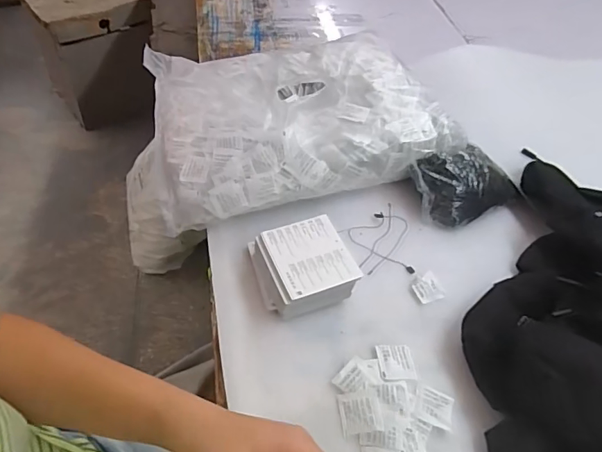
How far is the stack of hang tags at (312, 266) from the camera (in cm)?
57.4
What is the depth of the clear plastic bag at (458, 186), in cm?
66.8
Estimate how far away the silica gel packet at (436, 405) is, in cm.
48.4
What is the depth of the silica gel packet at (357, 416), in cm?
47.4
